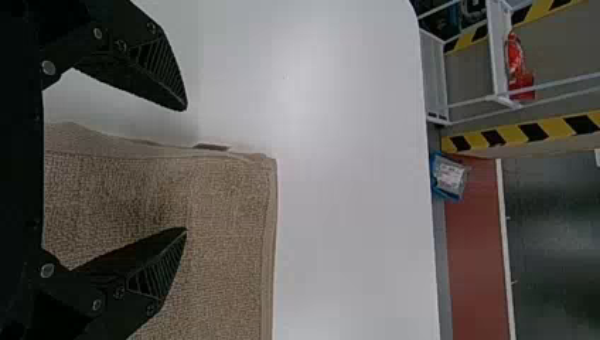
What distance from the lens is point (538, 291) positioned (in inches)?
111.47

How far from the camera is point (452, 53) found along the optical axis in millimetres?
1925

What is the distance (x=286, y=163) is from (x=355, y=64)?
0.140m

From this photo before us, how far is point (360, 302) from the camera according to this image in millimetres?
298

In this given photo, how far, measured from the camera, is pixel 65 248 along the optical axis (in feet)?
0.527

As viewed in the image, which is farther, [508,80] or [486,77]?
[486,77]

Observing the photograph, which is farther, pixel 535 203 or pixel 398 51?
pixel 535 203

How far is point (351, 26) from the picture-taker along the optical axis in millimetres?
322

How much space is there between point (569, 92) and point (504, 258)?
1532 mm

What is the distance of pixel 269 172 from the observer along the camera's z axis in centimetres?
23.0

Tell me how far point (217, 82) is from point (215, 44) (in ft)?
0.097

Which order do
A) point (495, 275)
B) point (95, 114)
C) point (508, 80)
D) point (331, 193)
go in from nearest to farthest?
point (95, 114) → point (331, 193) → point (508, 80) → point (495, 275)

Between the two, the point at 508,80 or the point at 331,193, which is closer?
the point at 331,193

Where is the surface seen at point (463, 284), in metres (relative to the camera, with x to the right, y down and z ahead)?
(1.092, 0.771, 2.034)

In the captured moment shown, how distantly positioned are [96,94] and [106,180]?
54mm

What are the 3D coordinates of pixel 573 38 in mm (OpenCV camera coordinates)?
(1314, -623, 1460)

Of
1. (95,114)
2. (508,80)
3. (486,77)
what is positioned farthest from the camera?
(486,77)

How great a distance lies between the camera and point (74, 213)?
164mm

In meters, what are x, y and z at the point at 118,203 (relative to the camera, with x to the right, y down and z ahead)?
(-0.106, 0.020, 0.178)

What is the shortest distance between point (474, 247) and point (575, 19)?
1467 millimetres

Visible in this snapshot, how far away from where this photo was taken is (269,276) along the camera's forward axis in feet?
0.751

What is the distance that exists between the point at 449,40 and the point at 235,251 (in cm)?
217.7

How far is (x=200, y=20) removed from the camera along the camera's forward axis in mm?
225
